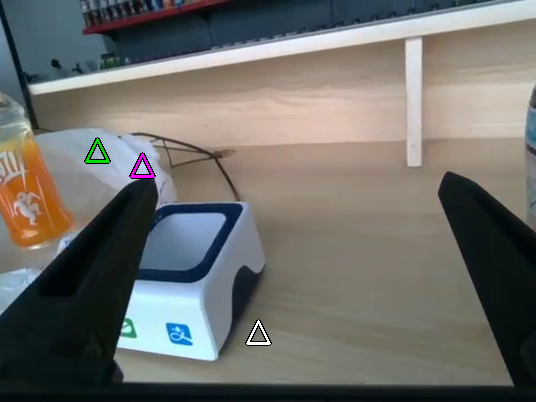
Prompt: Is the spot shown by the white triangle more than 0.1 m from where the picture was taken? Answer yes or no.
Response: yes

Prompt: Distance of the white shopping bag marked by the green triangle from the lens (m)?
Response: The camera is separated from the white shopping bag marked by the green triangle by 0.510 m.

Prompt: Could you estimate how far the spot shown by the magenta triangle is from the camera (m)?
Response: The range from the camera to the spot shown by the magenta triangle is 0.470 m.

